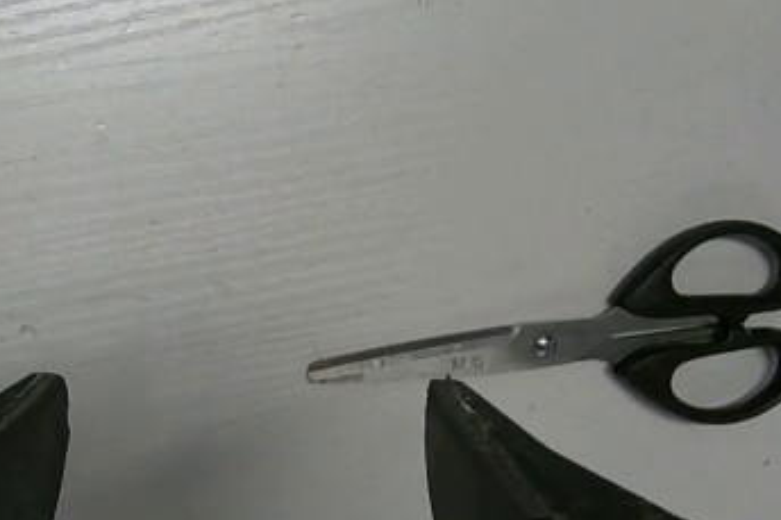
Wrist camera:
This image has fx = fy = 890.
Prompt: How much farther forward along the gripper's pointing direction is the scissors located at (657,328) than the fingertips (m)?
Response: 0.085 m.

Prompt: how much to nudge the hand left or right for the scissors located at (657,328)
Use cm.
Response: Right by 12.3 cm.

